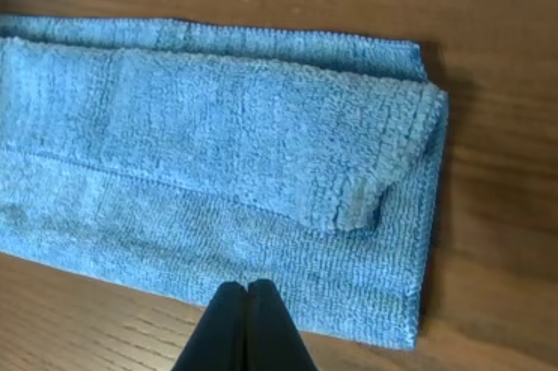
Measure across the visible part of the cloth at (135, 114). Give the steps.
Actual size: about 12.6 cm
Edges: (112, 282), (149, 20)
Size in the image = sqrt((149 - 112)^2 + (282 - 20)^2) = 265 px
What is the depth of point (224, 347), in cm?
6.6
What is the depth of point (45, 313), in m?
0.226
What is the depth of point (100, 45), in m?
0.251
